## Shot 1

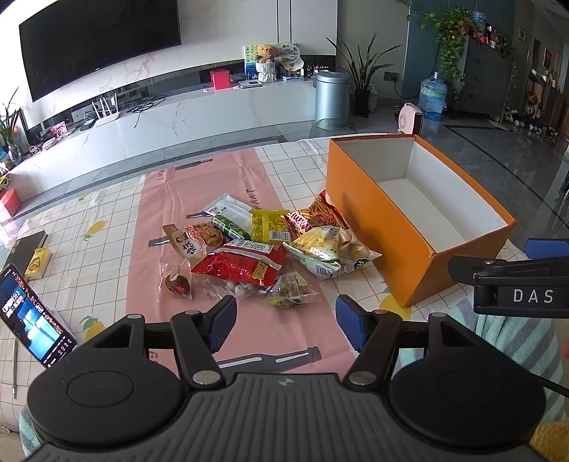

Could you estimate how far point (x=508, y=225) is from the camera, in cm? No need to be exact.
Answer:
30
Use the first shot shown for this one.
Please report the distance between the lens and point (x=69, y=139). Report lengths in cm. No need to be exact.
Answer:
128
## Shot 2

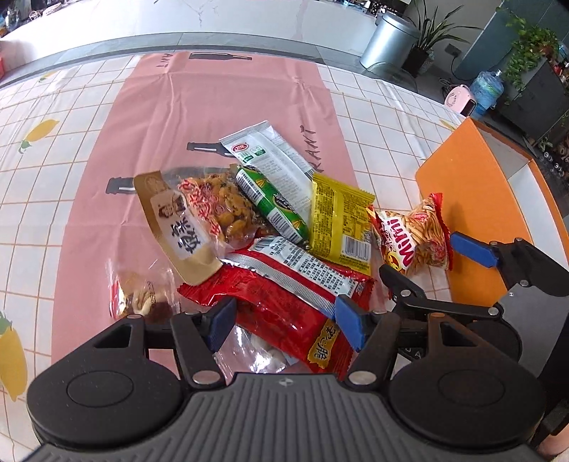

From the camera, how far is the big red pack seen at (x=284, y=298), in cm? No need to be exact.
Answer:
16
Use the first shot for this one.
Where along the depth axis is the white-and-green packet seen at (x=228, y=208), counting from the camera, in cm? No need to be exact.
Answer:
49
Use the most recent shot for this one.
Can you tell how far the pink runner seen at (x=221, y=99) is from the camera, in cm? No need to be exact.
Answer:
29
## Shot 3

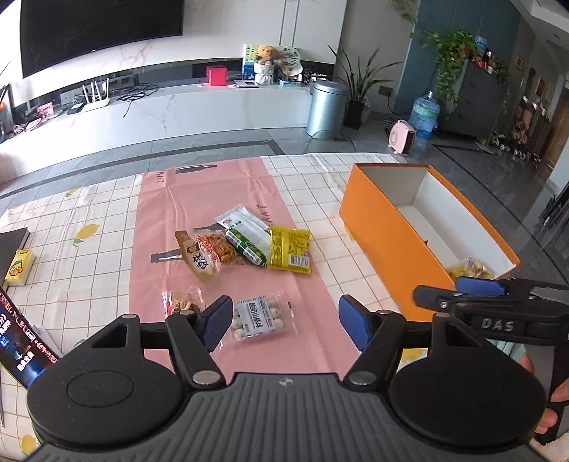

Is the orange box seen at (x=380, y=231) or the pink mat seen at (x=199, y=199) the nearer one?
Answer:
orange box
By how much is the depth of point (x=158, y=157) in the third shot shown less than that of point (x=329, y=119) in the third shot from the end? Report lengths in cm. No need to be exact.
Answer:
34
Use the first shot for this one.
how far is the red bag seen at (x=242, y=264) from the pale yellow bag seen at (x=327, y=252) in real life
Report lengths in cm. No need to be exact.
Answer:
11
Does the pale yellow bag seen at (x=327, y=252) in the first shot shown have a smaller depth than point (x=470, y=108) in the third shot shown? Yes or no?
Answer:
Yes
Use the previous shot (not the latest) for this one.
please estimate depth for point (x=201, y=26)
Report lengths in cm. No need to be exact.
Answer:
109
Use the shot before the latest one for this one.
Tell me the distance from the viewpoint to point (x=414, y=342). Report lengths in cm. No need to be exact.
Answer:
9
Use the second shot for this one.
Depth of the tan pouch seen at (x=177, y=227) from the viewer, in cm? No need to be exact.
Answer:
18
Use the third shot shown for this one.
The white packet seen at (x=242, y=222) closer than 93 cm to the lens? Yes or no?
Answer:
Yes
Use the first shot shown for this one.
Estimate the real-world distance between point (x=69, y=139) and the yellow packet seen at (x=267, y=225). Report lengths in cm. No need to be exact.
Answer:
181
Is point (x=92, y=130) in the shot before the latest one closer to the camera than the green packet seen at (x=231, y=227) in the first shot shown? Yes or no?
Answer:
Yes
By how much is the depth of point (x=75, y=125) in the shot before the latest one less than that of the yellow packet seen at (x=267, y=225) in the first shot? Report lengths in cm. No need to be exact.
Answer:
21
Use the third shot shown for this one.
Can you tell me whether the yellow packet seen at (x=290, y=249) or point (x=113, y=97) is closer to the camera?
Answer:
yellow packet seen at (x=290, y=249)
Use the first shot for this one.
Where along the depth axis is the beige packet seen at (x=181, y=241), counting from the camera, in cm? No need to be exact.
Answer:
40
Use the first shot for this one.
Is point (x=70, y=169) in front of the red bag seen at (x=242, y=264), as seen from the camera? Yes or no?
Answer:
No
